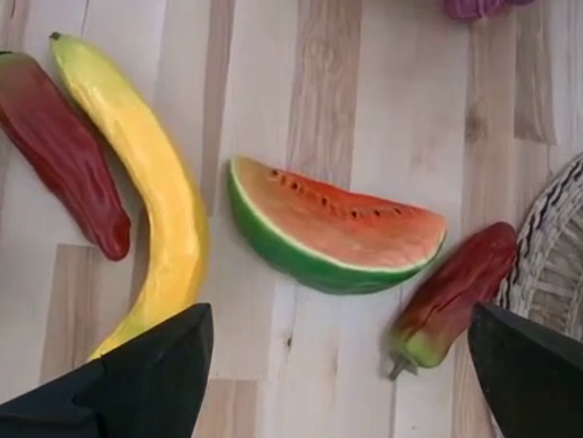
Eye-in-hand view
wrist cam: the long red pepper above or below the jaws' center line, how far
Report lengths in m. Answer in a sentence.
Measured in the wrist cam image, the long red pepper's vertical distance from the end effector's aim line is 0.03m up.

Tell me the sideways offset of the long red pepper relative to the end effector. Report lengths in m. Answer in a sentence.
The lateral shift required before the jaws line up with the long red pepper is 0.15m left.

